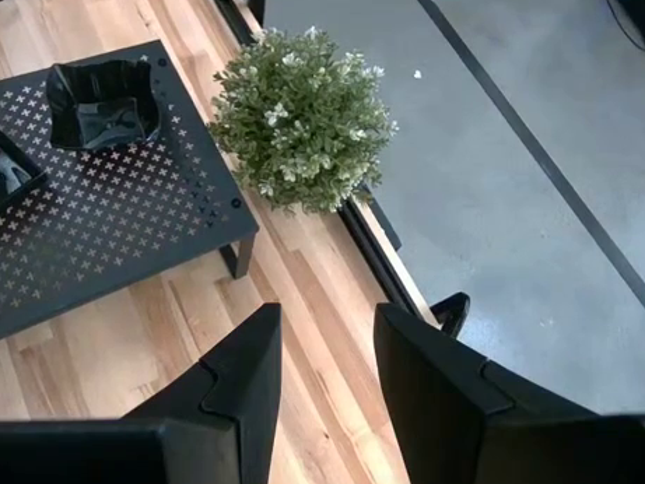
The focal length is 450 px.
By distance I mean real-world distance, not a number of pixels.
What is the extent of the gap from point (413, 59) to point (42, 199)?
1831 millimetres

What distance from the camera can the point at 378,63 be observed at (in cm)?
187.8

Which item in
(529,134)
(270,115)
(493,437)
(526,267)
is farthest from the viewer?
(529,134)

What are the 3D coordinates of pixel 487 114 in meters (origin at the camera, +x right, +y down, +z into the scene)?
(0.665, -0.519, 1.890)

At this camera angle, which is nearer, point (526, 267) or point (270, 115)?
point (270, 115)

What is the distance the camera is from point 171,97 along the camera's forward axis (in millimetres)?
428

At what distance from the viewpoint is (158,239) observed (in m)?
0.374

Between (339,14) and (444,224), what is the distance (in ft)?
3.361

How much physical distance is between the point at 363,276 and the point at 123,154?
0.312m

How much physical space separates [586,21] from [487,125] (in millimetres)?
953

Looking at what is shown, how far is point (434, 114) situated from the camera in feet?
6.006

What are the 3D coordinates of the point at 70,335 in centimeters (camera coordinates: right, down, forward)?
(-27.0, 10.0, 46.6)

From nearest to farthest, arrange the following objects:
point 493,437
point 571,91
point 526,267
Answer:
point 493,437, point 526,267, point 571,91

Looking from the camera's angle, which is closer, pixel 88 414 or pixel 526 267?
pixel 88 414

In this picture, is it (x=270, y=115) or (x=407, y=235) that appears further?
(x=407, y=235)

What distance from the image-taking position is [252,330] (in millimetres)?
87

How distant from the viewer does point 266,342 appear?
0.082 metres

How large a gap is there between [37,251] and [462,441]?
37.5 cm

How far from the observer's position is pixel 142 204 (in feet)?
1.249

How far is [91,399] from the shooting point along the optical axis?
0.448m

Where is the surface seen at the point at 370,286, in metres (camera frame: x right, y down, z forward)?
(0.058, 0.054, 0.568)

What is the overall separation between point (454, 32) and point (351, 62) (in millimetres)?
1876

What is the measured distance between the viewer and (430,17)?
2.052m
